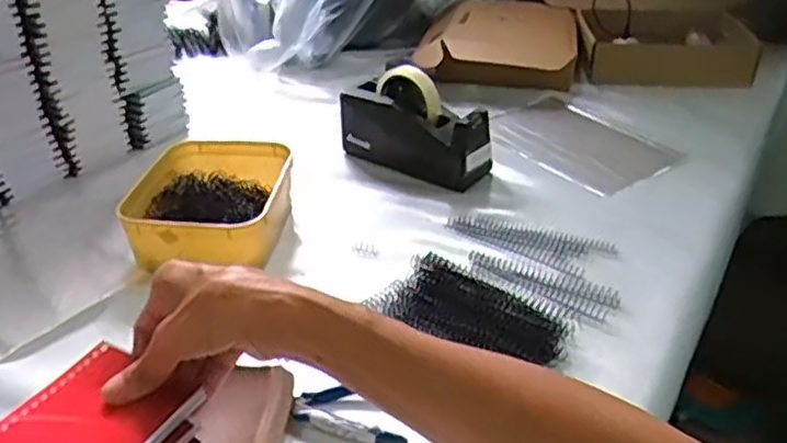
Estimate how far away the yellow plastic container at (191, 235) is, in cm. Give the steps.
Endpoints: (116, 208), (291, 208)
Real span ≈ 20.0 cm
Span in the image = 291 - 116 = 175 px
Focal length ≈ 710 px
Depth = focal length · real span / span in the image = 710 · 20.0 / 175 = 81.1 cm
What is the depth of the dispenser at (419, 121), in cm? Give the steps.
Endpoints: (340, 96), (491, 147)
Real span ≈ 21.0 cm
Span in the image = √((491 - 340)² + (147 - 96)²) = 159 px
Depth = focal length · real span / span in the image = 710 · 21.0 / 159 = 93.8 cm
